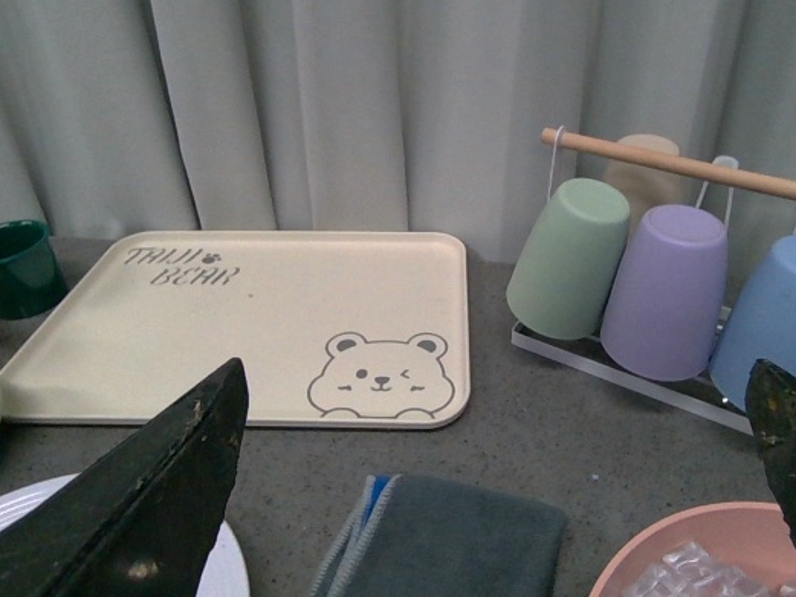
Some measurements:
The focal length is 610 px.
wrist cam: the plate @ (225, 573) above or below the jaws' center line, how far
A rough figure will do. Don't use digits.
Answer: Down twenty-five centimetres.
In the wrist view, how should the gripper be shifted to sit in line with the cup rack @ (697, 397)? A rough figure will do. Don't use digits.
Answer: Right nineteen centimetres, down twenty-six centimetres.
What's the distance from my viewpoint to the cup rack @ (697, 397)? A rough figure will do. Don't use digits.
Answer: Forty-five centimetres.
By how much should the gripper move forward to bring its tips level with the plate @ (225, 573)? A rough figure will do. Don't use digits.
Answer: Eleven centimetres.
